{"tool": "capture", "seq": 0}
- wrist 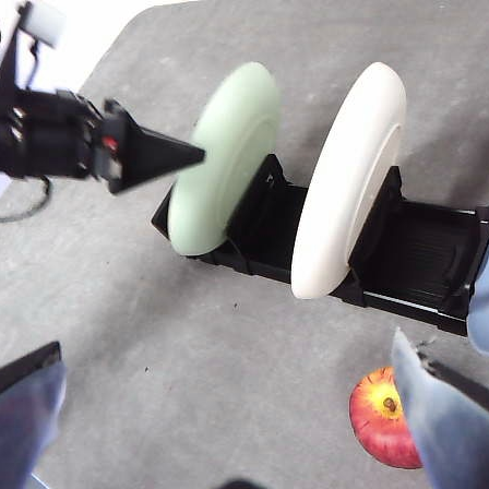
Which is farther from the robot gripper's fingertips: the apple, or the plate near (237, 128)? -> the plate
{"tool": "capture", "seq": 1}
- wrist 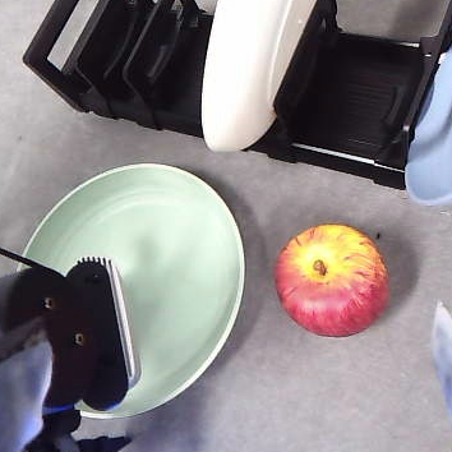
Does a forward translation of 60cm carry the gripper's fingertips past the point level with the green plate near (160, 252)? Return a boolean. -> true
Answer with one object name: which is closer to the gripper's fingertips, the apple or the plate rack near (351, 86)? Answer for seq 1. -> the apple
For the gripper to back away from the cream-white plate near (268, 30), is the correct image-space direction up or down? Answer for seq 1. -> down
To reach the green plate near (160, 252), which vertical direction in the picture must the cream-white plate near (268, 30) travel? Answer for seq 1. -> down
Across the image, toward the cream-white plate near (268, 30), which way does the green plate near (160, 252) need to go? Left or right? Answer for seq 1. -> right
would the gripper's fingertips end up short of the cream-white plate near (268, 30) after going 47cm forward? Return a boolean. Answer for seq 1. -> false
